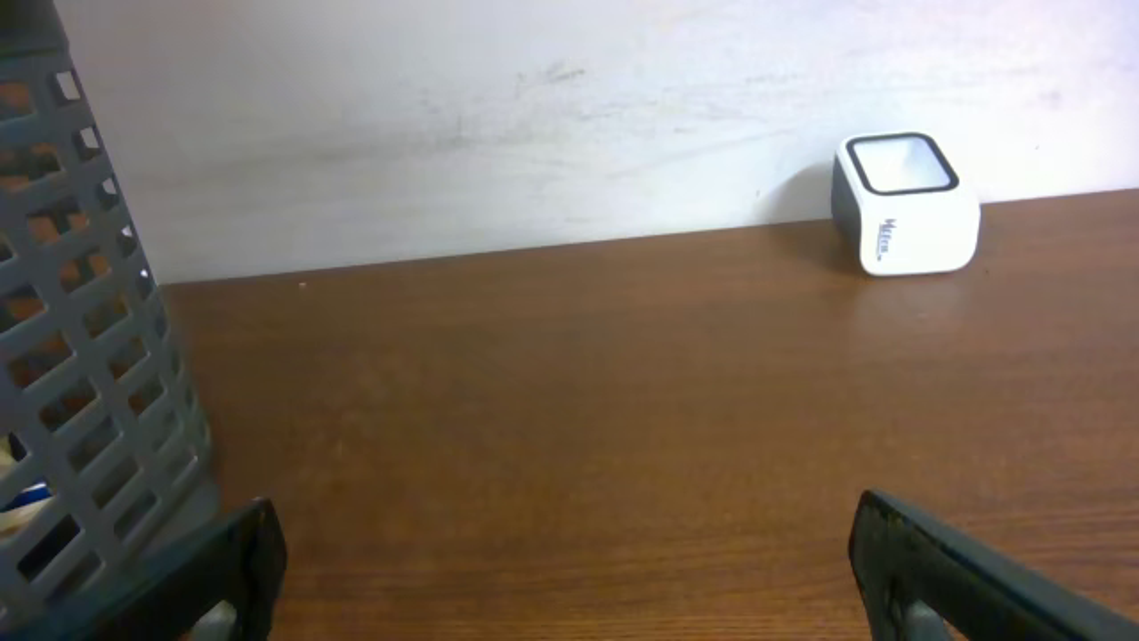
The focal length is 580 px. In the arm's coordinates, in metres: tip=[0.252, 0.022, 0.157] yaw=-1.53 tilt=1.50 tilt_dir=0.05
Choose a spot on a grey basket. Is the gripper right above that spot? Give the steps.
Grey basket: pixel (104, 435)
Going straight down, the gripper lands: below the image
Error right in the image ~ -0.225 m
Error up in the image ~ 0.135 m
Image right, in the arm's axes = (cos(yaw), sin(yaw)) = (cos(-1.53), sin(-1.53)) = (0.041, -0.999)
Image up, in the arm's axes = (-sin(yaw), cos(yaw)) = (0.999, 0.041)
Move = error right * image right + error up * image up = -0.225 * (0.041, -0.999) + 0.135 * (0.999, 0.041) = (0.126, 0.230) m
New position = tip + move = (0.252, 0.022) + (0.126, 0.230) = (0.378, 0.252) m
Length of the move = sqrt(0.126**2 + 0.230**2) = 0.262 m
Lined up (within 0.02 m)? 0.262 >= 0.02, so no
